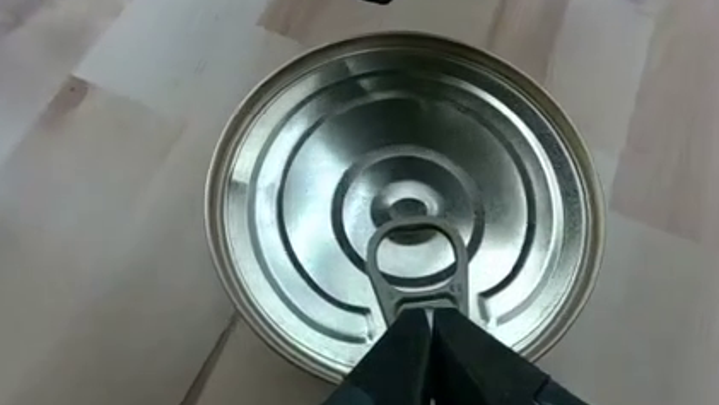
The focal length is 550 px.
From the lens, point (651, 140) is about 6.0 inches away.
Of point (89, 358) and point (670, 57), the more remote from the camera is point (670, 57).
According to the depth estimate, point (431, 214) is 4.6 inches from the camera.
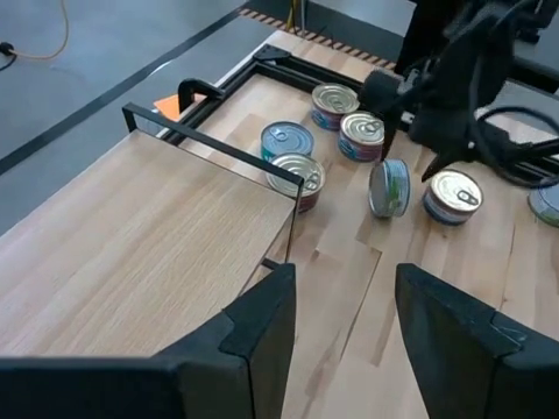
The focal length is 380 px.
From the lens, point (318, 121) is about 26.5 inches away.
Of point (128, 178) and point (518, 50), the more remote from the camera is point (518, 50).
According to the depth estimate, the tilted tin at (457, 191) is 21.9 inches from the camera.
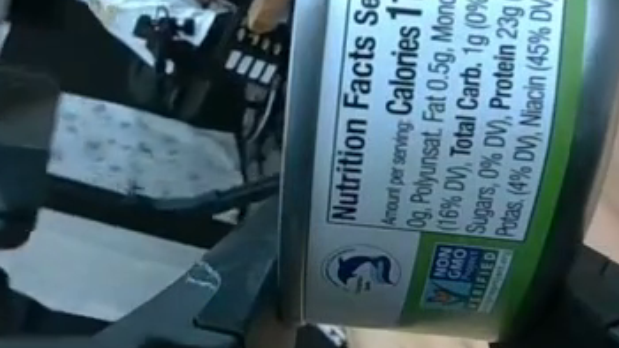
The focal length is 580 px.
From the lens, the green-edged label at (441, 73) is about 2.3 inches away.
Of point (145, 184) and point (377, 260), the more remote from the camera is point (145, 184).
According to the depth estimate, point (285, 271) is 2.9 inches from the camera.
